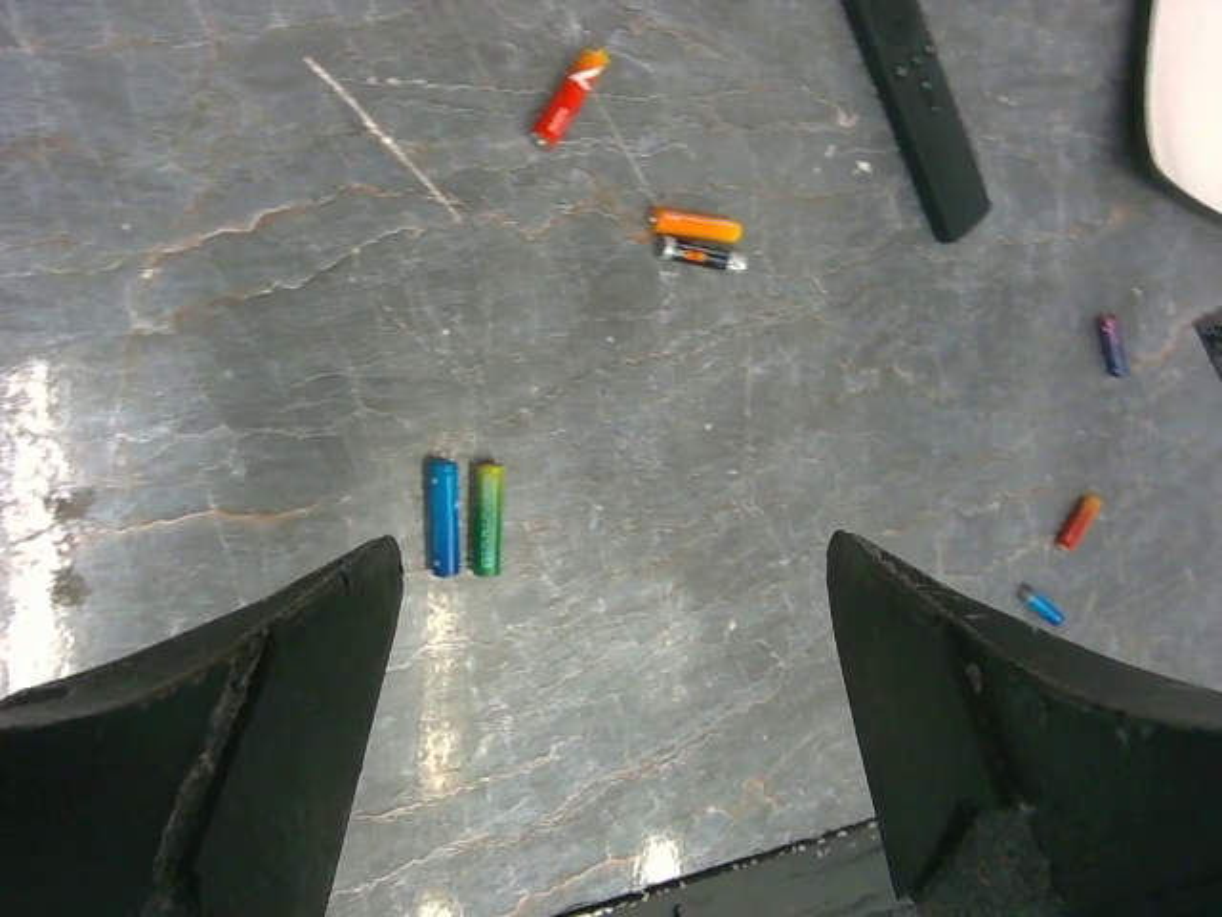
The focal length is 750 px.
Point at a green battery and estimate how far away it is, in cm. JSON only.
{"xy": [489, 476], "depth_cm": 28.1}
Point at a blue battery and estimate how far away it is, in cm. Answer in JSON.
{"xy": [443, 472], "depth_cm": 27.2}
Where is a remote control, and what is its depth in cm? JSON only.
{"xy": [888, 27], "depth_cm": 35.1}
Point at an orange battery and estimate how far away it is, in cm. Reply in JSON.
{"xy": [669, 220], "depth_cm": 30.7}
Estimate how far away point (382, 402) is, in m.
0.268
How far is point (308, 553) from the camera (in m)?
0.261
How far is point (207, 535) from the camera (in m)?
0.245
